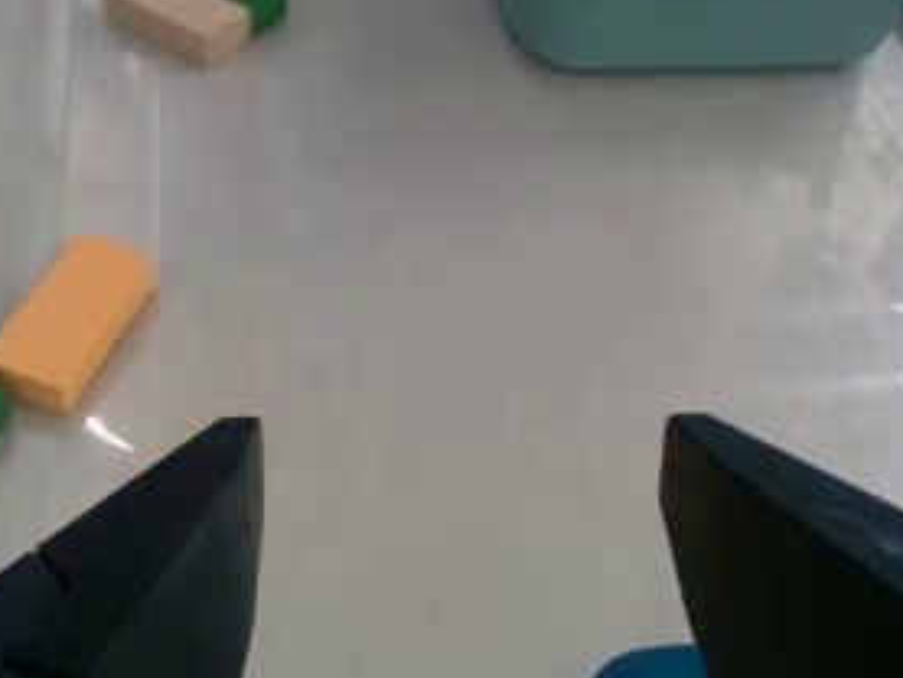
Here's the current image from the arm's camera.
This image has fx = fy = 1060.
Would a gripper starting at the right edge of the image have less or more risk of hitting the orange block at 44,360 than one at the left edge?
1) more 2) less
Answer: 2
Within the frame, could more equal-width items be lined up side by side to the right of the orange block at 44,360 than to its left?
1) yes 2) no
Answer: 1
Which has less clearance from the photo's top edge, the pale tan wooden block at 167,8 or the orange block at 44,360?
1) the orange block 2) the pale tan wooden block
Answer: 2
